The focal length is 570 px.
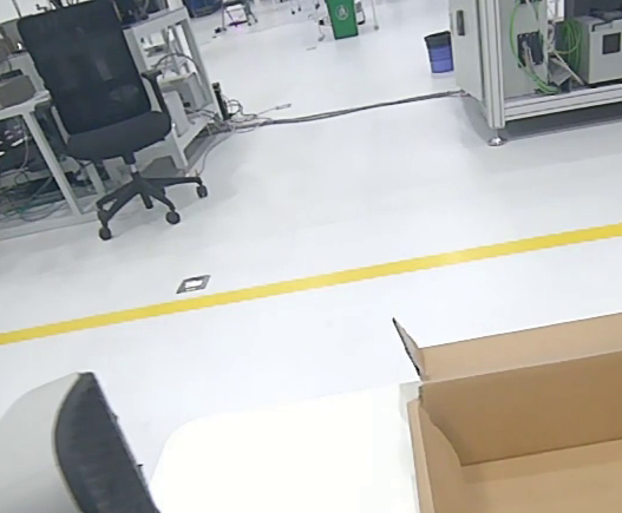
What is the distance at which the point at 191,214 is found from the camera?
10.557ft

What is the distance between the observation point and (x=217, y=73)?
5.712 m

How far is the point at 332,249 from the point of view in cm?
243.9

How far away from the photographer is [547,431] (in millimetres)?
361

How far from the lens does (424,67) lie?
459.4 cm

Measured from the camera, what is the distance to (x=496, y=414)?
36.4cm

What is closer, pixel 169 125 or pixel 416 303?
pixel 416 303

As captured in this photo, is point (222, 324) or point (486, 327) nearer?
point (486, 327)

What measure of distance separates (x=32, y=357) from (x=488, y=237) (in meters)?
1.812

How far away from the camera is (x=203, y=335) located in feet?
6.833

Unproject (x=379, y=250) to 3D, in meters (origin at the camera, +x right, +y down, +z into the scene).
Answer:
(0.276, -0.025, 2.341)

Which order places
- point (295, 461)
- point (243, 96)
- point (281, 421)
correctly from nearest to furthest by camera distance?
point (295, 461), point (281, 421), point (243, 96)

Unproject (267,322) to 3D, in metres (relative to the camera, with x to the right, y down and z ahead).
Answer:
(-0.156, 0.234, 2.061)

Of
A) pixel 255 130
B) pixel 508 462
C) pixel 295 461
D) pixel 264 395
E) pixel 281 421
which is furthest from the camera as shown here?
pixel 255 130

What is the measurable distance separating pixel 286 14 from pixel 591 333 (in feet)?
22.185

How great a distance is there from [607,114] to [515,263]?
1.534m

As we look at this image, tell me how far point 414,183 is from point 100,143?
154.4 centimetres

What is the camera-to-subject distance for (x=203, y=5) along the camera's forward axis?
22.571 ft

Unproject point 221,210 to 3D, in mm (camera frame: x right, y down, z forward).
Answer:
(-456, -224, 3144)

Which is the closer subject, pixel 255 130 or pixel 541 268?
pixel 541 268

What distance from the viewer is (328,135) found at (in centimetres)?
383.8

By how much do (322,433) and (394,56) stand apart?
195.41 inches

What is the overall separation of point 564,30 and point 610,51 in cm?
30.3
